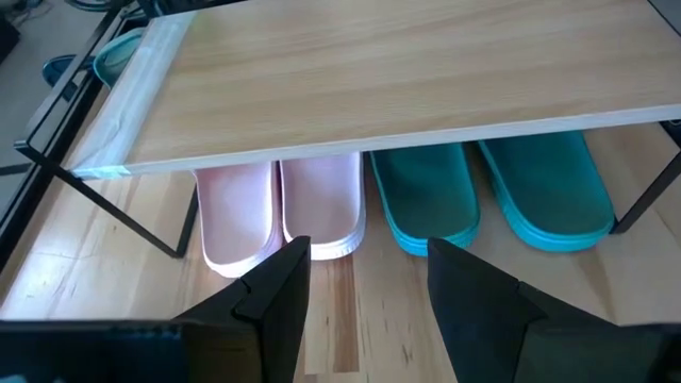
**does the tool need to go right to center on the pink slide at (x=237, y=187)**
No.

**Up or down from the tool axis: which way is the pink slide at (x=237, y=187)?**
Down.

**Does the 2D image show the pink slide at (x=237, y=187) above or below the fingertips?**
Above.

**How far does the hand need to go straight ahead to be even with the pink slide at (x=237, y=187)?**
25.1 centimeters.

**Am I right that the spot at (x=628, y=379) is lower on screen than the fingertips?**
Yes.

